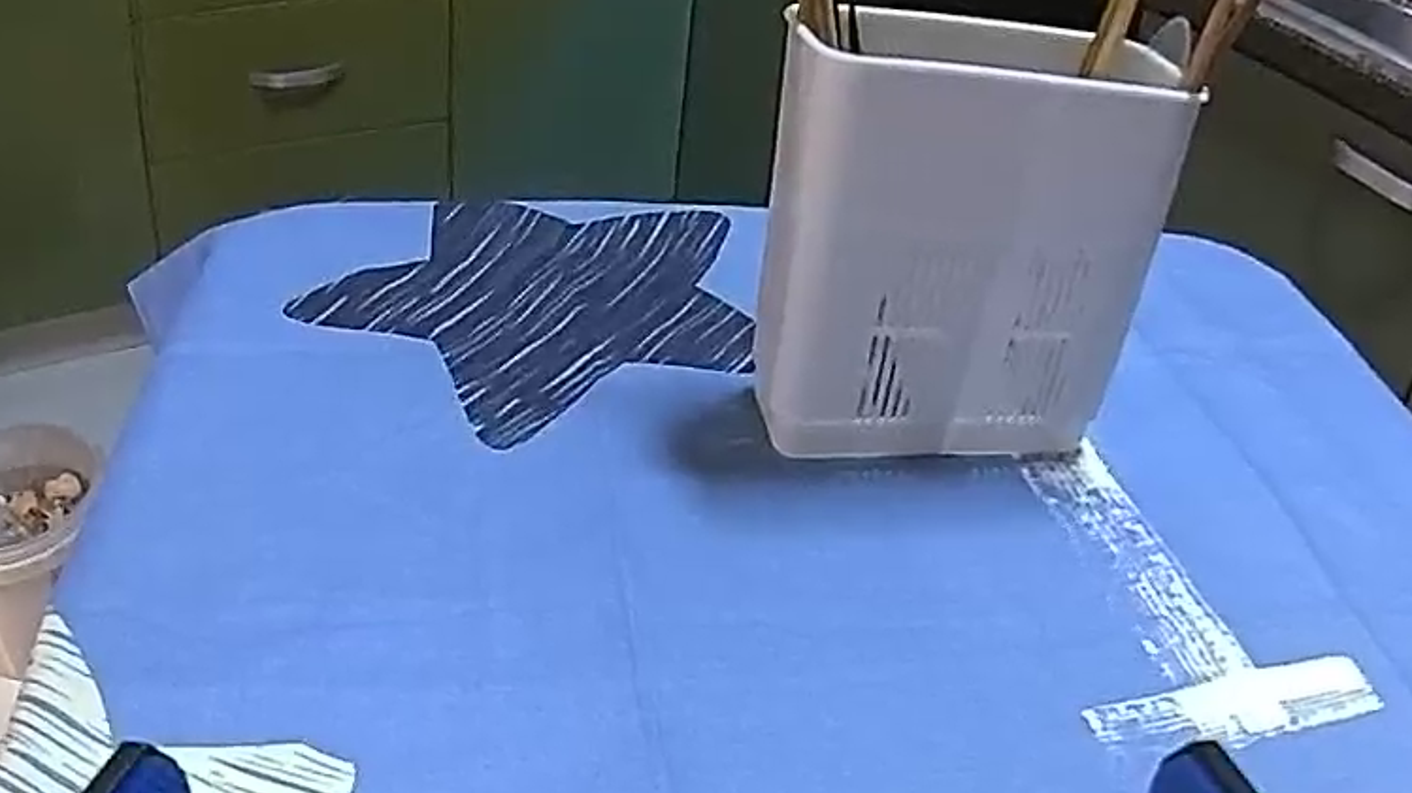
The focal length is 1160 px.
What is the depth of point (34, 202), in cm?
149.6
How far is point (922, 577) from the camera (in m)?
0.39
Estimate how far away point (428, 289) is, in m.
0.51
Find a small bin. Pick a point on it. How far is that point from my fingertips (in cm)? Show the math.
Where the fingertips would meet: pixel (666, 740), depth ≈ 13.1 cm
Small bin: pixel (966, 200), depth ≈ 37.0 cm
Forward = object depth − fingertip depth = 37.0 − 13.1 = 23.9 cm
Right of the fingertips ≈ 9.9 cm
Down from the fingertips ≈ -11.4 cm
Distance = √(forward² + right² + down²) = √(23.9² + 9.9² + (-11.4)²) = 28.3 cm
